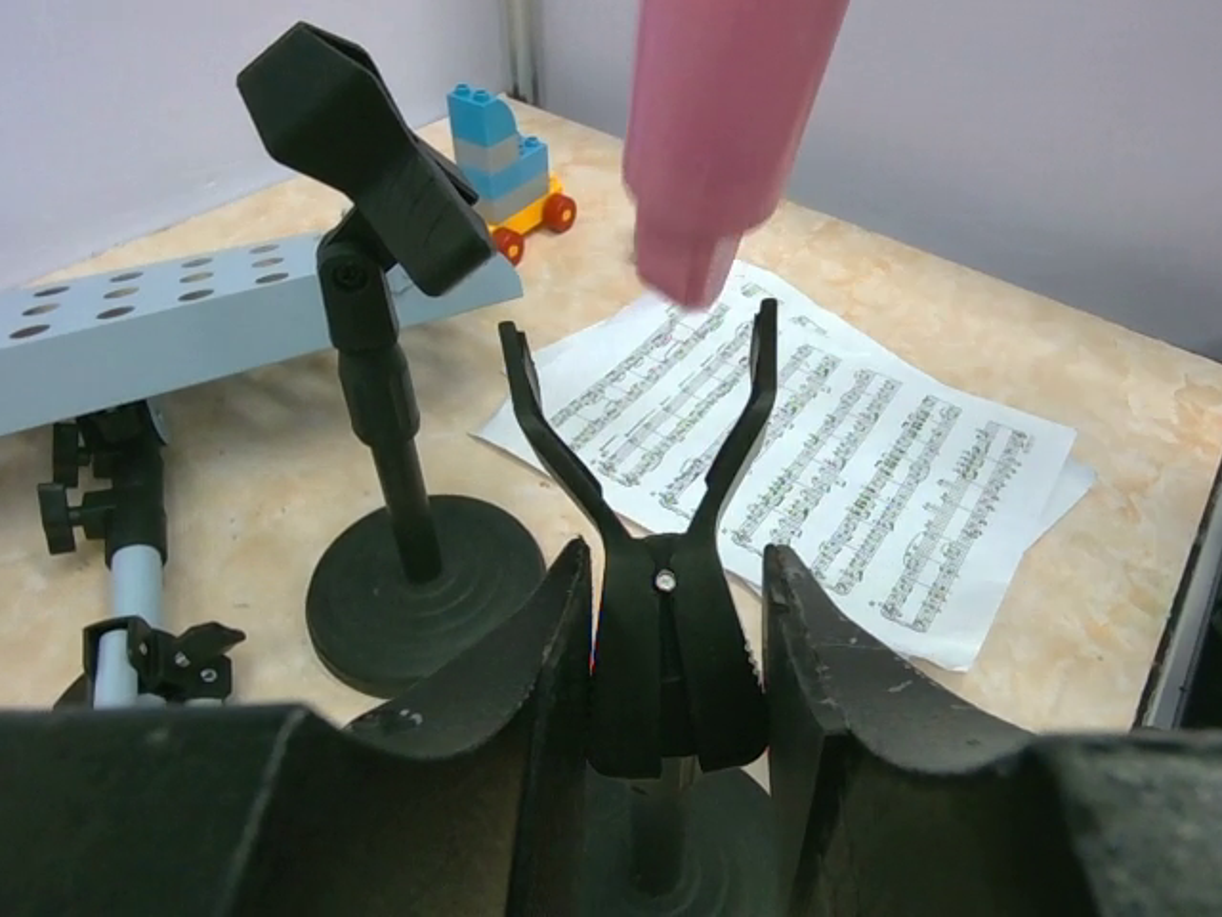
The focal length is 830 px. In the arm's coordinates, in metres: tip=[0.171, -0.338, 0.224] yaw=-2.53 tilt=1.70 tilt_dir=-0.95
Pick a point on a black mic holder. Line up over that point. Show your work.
Black mic holder: at (669, 574)
Spot straight below the gripper: (685, 565)
Gap right in the image: about -0.004 m
Gap up in the image: about -0.012 m
Image right, in the arm's axes = (cos(yaw), sin(yaw)) = (cos(-2.53), sin(-2.53)) = (-0.819, -0.574)
Image up, in the arm's axes = (-sin(yaw), cos(yaw)) = (0.574, -0.819)
Move = gap right * image right + gap up * image up = -0.004 * (-0.819, -0.574) + (-0.012) * (0.574, -0.819) = (-0.004, 0.012) m
New position = tip + move = (0.171, -0.338) + (-0.004, 0.012) = (0.167, -0.326) m
Distance to move = sqrt((-0.004)^2 + 0.012^2) = 0.013 m
Lined up before moving (within 0.02 m)? 0.013 < 0.02, so yes
